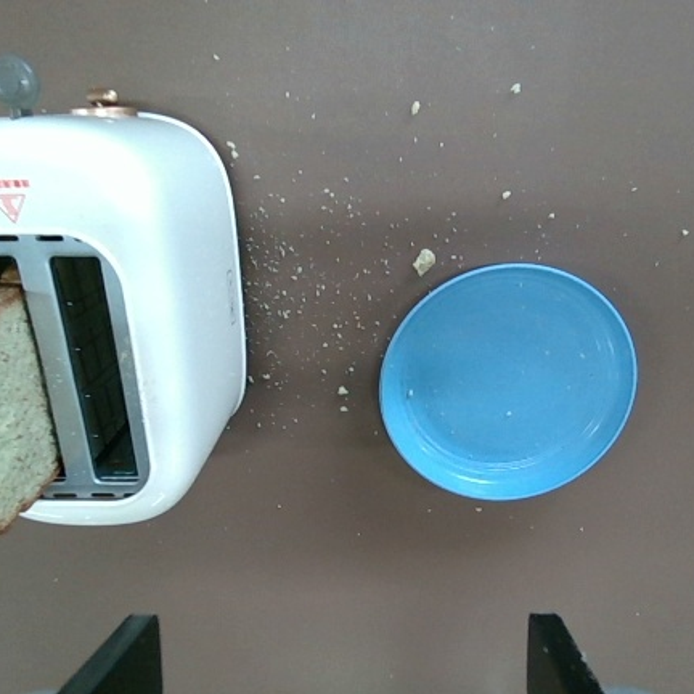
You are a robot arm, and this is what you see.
**Question:** Need the left-right offset of the white toaster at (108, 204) wrt the fingertips. Give it in centimetres. Count right as positive.
**Answer:** -12.0

**Question:** fingers to the blue plate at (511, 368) how far
Give it in centimetres.
**Answer:** 35.5

**Question:** Along the approach vector, what's the offset from the TCP to the white toaster, in centimetres?
**Answer:** 13.9

